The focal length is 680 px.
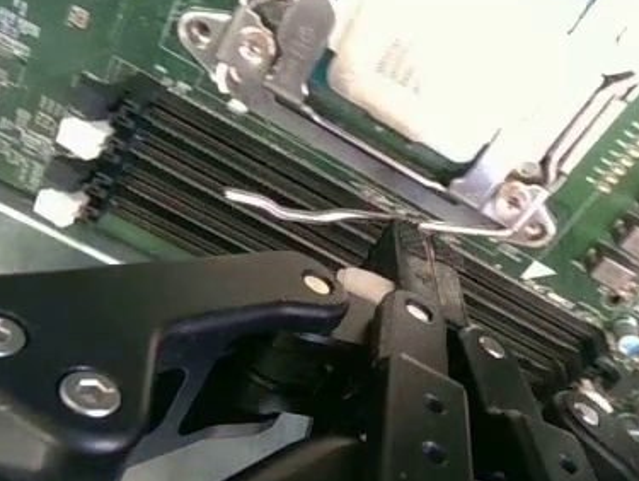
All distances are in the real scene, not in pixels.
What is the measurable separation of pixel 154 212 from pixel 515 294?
9.8cm

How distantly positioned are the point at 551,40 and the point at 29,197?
0.446 ft

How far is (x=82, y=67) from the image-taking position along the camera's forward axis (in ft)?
0.544

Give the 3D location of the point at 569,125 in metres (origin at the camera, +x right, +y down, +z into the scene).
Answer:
(0.057, -0.026, 0.152)

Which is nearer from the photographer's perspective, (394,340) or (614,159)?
(394,340)

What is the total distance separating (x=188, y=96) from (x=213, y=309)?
8.7cm

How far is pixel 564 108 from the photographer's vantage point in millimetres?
150

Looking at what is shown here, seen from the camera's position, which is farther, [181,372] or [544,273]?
[544,273]

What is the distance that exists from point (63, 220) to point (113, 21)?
1.87 inches

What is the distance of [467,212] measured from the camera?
0.170 metres

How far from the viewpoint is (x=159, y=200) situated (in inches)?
7.08

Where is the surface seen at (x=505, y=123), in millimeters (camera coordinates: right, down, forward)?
(42, -26, 152)

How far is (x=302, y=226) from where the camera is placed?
0.579ft

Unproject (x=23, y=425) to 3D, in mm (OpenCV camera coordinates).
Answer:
(-28, 18, 65)

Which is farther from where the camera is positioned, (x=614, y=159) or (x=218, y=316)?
(x=614, y=159)

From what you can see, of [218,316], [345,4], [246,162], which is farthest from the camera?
[246,162]

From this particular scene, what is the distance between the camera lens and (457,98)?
150 mm

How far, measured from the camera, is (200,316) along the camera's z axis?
90 millimetres

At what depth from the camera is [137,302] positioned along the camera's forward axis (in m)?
0.087

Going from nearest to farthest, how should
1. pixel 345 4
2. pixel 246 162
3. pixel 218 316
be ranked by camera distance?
1. pixel 218 316
2. pixel 345 4
3. pixel 246 162

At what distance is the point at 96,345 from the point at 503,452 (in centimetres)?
5.7

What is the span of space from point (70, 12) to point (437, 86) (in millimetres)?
84

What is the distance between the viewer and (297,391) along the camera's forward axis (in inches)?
4.27
